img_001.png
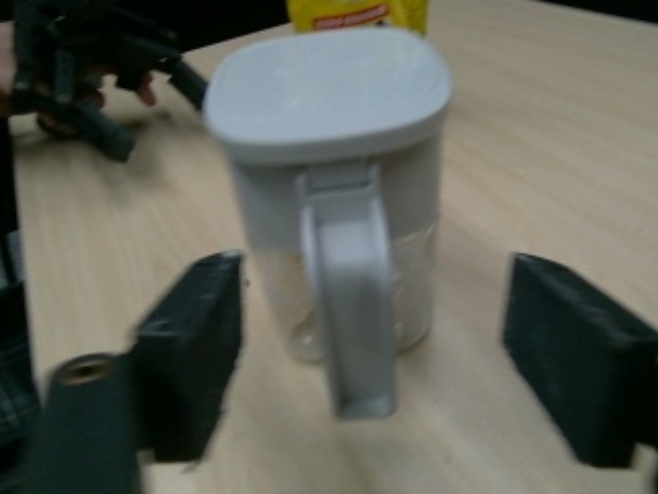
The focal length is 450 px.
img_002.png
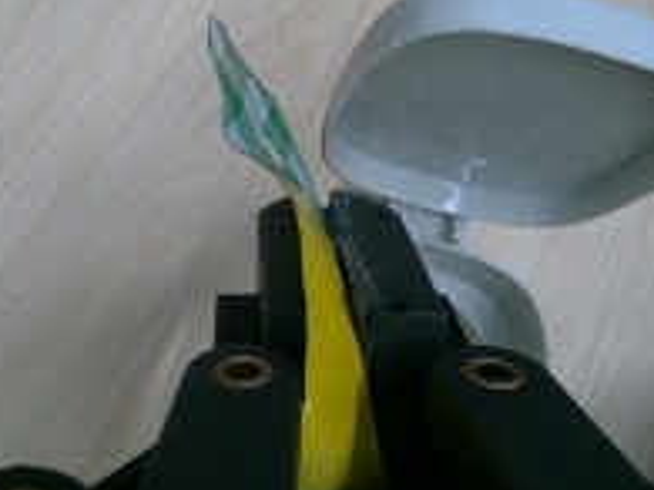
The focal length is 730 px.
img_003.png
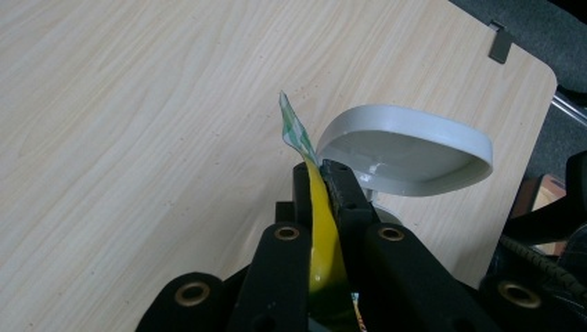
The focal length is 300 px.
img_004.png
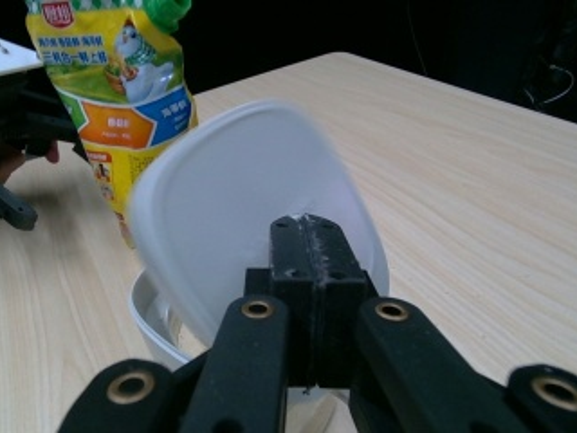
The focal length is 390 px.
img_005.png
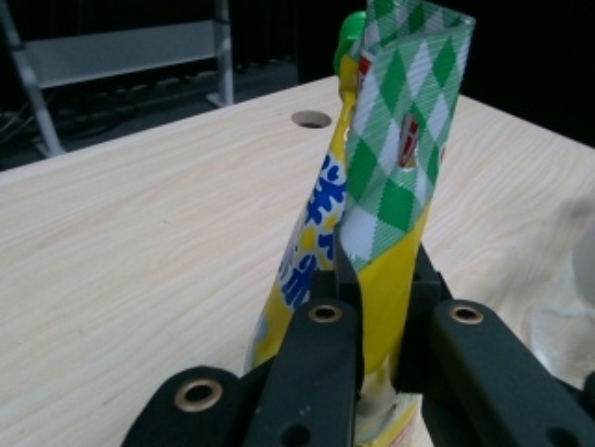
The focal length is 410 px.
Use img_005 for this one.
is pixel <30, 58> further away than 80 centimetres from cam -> Yep.
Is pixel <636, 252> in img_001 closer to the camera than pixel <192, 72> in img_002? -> Yep.
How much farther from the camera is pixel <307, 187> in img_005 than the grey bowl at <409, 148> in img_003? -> 24.1 centimetres.
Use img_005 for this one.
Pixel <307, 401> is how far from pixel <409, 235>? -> 3.4 centimetres.
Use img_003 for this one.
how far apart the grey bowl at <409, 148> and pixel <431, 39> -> 26.8 centimetres.
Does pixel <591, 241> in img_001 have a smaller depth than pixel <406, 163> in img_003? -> Nope.
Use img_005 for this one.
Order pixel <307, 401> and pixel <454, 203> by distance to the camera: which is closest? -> Pixel <307, 401>.
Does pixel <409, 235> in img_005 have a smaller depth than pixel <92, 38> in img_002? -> Yep.
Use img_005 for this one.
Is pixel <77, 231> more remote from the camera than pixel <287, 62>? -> Nope.
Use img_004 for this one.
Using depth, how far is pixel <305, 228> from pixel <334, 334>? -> 3.6 centimetres.
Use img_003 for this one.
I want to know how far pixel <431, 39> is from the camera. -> 34.8 centimetres.
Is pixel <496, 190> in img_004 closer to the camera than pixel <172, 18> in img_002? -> Nope.
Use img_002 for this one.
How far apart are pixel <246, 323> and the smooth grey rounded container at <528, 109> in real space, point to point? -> 9.5 centimetres.
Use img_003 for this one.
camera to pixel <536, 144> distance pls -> 111.1 centimetres.
